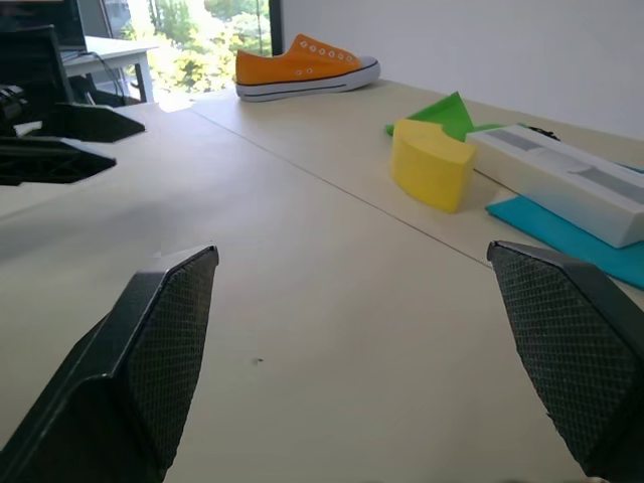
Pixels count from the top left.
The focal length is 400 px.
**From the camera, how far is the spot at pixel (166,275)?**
7 cm

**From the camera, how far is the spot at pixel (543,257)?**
8 cm

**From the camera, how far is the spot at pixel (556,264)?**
8 cm

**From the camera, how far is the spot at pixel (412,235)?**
33 cm

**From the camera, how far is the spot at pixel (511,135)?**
43 cm

